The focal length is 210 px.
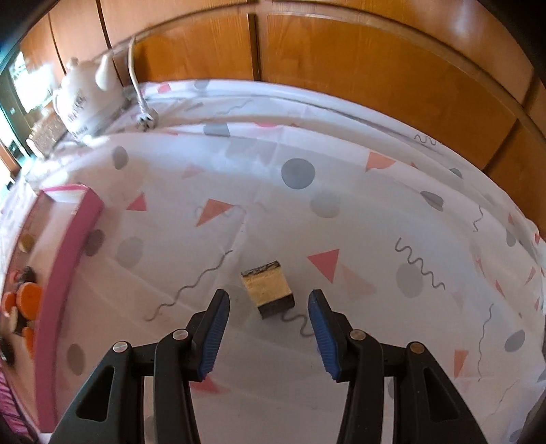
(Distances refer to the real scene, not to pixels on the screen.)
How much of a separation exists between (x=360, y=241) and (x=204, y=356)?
0.474 feet

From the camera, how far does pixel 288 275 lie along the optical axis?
5.99 inches

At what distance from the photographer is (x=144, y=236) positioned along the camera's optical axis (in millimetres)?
166

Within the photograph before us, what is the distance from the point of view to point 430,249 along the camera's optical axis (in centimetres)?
15.2

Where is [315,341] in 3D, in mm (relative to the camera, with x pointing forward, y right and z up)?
(129, 32, -71)

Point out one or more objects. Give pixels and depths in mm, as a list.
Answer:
- block (268, 289): 120 mm

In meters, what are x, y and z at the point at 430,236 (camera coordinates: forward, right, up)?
(0.153, 0.150, 0.001)

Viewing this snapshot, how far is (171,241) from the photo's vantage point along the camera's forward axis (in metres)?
0.16

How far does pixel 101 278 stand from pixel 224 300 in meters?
0.14

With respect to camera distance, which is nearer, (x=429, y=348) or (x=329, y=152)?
(x=429, y=348)

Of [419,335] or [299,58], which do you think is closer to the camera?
[419,335]

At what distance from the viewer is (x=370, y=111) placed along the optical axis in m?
0.21

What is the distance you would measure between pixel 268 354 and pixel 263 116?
9.63 inches

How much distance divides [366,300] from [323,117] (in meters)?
0.20

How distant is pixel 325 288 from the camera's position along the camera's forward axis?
0.15 meters

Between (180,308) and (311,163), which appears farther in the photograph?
(311,163)

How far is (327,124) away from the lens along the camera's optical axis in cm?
21.1

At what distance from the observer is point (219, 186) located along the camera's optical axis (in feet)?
0.62
